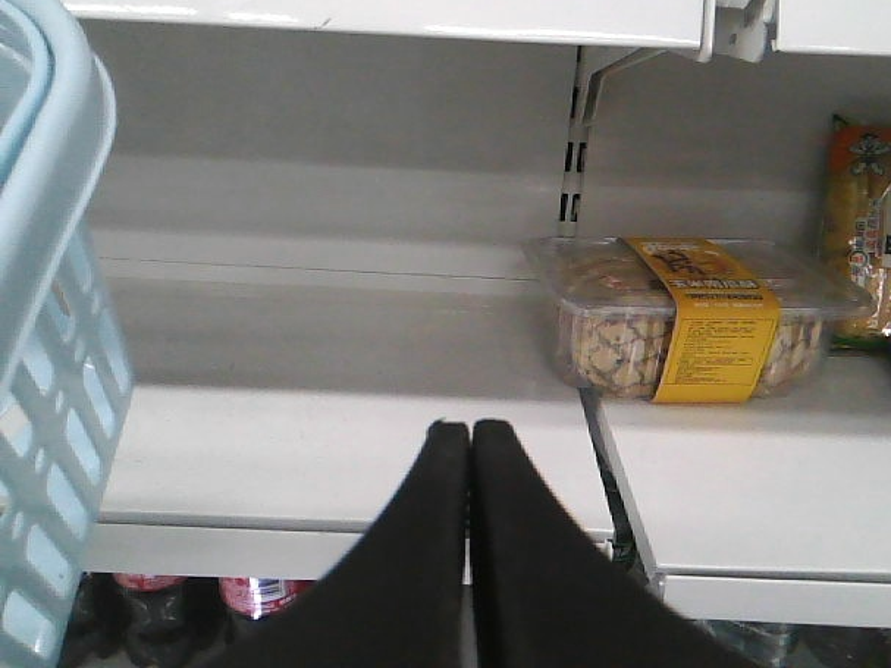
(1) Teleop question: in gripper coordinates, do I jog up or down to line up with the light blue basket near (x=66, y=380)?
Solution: down
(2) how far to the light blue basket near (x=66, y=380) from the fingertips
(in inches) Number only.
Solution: 5.9
